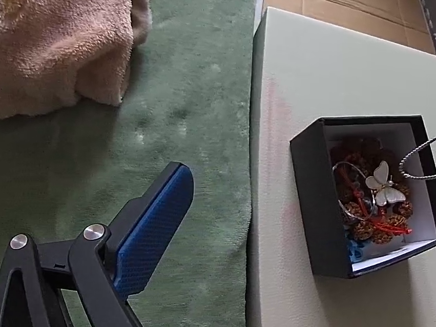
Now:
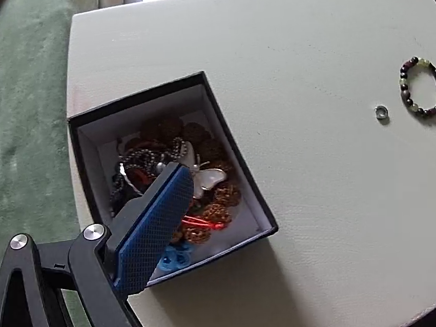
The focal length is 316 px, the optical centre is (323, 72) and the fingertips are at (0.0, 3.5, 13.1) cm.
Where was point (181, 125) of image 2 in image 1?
[378, 148]
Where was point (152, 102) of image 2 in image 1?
[377, 125]
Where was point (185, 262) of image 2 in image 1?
[359, 257]
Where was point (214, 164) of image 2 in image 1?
[399, 186]
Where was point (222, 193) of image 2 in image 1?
[405, 208]
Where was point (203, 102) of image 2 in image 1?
[398, 136]
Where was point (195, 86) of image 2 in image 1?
[406, 123]
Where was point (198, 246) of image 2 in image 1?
[379, 245]
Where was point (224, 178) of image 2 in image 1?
[404, 198]
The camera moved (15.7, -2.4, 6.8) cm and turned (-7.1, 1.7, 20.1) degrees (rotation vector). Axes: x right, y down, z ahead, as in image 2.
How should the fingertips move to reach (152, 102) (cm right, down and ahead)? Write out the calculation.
Match in image 1: (377, 125)
Lens distortion: too large to triangulate
Depth by eye ≈ 18.9 cm
Right of the camera ≈ -11.5 cm
Down from the camera ≈ 2.0 cm
From the fingertips = (right, down, depth) - fingertips = (-11.5, 2.0, 18.9) - (0.0, 3.5, 13.1) = (-11.5, -1.5, 5.8) cm
Between the fingers? no
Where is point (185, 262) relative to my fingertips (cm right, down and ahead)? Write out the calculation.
Match in image 1: (359, 257)
Lens distortion: too large to triangulate
Depth by eye ≈ 16.7 cm
Right of the camera ≈ -9.2 cm
Down from the camera ≈ 12.6 cm
From the fingertips = (right, down, depth) - fingertips = (-9.2, 12.6, 16.7) - (0.0, 3.5, 13.1) = (-9.2, 9.1, 3.6) cm
Between the fingers? no
